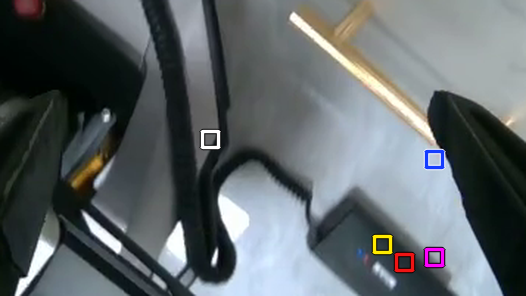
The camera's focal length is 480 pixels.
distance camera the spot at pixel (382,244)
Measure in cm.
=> 75.4
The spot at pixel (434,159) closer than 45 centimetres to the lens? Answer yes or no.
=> No
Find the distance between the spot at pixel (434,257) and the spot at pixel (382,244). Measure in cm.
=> 8.4
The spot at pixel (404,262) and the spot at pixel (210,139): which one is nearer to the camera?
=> spot at pixel (210,139)
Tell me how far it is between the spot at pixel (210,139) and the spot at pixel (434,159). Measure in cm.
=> 37.8
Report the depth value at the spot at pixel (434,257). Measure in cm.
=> 77.0
